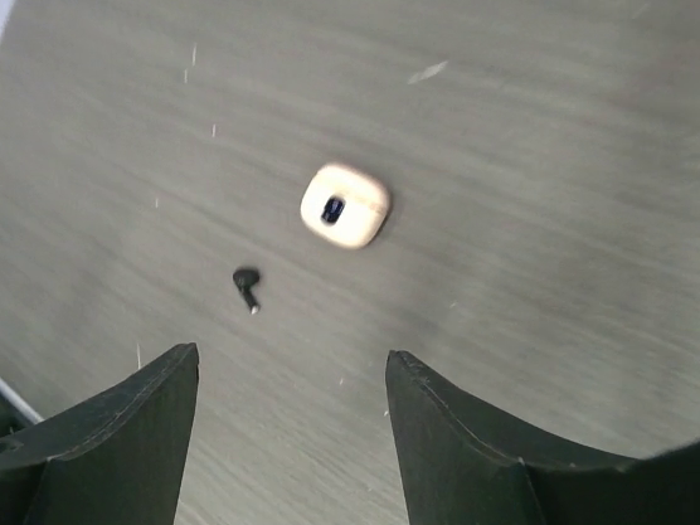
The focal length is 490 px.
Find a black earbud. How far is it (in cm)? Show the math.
Position in the image: (244, 276)
Edge pixels: (246, 267), (246, 304)
Apparent size = 304 - 267 = 37 px
Physical size ≈ 2.5 cm
Depth = focal length · physical size / apparent size = 490 · 2.5 / 37 = 33.1 cm
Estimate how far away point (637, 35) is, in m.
0.261
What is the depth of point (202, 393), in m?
0.362
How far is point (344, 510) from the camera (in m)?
0.313
